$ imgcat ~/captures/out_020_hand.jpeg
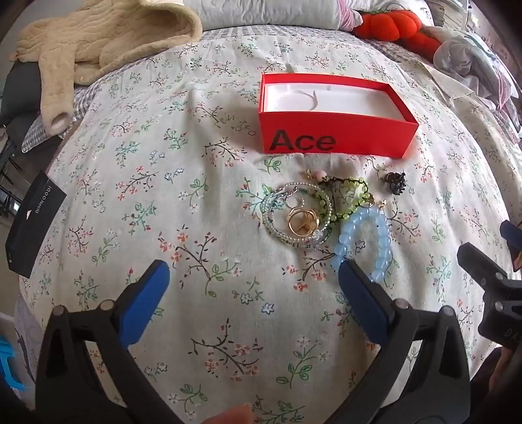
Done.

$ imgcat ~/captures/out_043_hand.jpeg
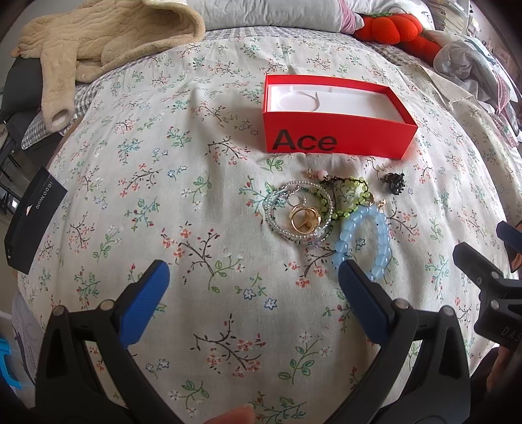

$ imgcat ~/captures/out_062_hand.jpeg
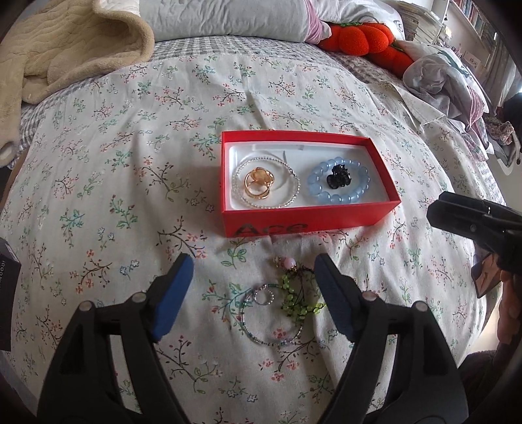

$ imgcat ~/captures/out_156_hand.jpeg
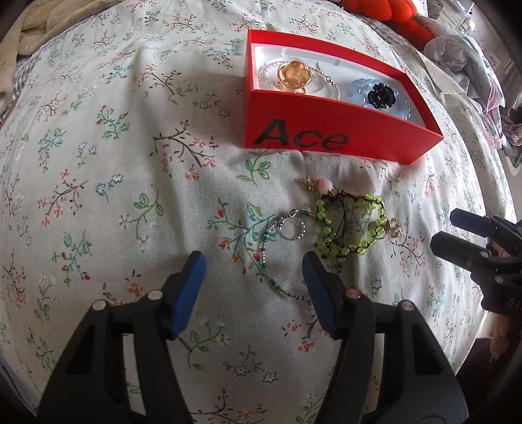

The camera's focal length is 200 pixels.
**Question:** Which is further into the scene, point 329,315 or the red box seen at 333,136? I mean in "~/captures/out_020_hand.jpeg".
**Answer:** The red box seen at 333,136

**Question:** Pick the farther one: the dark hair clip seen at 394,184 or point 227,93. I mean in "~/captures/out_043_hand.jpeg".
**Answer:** Point 227,93

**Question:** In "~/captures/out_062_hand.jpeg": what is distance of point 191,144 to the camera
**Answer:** Approximately 9.8in

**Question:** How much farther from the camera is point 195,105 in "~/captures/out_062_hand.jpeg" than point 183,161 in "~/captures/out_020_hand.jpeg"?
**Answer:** 3.7in

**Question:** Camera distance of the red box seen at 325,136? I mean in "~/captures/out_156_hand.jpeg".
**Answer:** Approximately 5.2in

